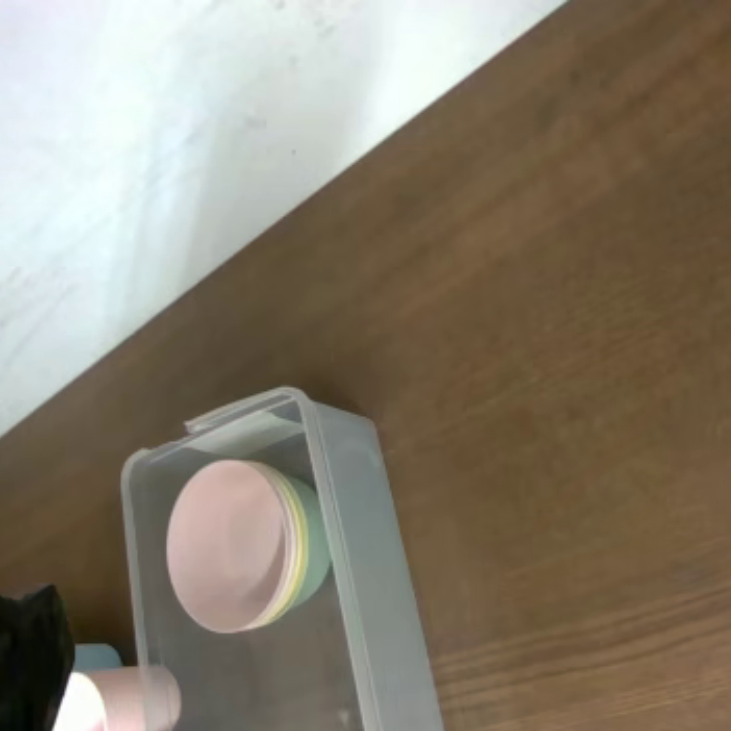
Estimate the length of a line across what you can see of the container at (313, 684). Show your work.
Physical span ≈ 20.4 cm
Opposite edges: (132, 596), (405, 563)
Span in pixels = √((405 - 132)² + (596 - 563)²) = 275 px
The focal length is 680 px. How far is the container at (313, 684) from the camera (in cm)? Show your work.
Distance = focal length × physical span / span in pixels = 680 × 20.4 / 275 = 50.4 cm
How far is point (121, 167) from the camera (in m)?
0.493
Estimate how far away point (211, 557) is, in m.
0.501
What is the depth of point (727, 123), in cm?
41.1
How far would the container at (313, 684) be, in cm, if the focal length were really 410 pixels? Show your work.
Distance = focal length × physical span / span in pixels = 410 × 20.4 / 275 = 30.4 cm
